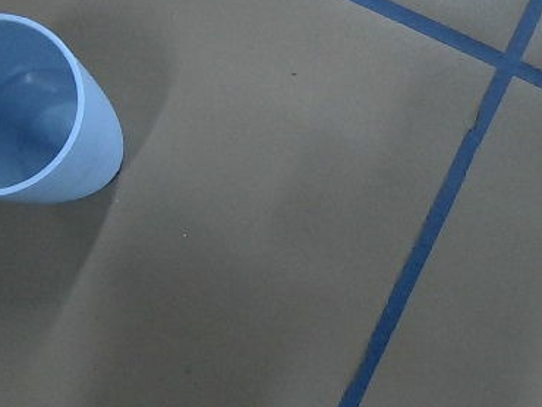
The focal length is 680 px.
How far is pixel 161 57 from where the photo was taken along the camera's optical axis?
15.51 inches

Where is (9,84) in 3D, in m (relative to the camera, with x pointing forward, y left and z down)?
(0.360, 0.135, -0.062)

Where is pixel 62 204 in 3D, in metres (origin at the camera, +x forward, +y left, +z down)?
(0.389, 0.116, 0.000)

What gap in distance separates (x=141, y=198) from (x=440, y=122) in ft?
0.572

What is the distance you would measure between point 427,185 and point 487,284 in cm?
6.4

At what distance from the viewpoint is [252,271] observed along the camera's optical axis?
0.378 m

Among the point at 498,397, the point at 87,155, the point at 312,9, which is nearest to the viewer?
the point at 87,155

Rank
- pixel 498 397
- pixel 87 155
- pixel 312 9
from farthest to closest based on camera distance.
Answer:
pixel 312 9, pixel 498 397, pixel 87 155

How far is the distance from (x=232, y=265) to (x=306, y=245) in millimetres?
43

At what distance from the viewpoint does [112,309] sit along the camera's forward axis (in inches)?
14.99

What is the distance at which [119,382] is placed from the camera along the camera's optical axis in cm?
37.7

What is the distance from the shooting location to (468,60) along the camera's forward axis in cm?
38.2

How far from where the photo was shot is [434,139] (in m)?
0.378

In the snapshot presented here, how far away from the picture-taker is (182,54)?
1.291 ft

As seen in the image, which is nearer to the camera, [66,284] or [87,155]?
[87,155]

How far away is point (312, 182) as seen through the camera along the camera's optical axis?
0.381 metres

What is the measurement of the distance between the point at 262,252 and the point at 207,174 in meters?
0.054

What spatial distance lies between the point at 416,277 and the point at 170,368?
0.143 meters

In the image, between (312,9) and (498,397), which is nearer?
(498,397)

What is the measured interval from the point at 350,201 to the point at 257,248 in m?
0.058

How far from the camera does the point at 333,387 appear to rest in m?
0.369

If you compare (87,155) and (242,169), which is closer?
(87,155)

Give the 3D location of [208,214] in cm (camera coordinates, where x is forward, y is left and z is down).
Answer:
(38.3, 3.5, 0.6)
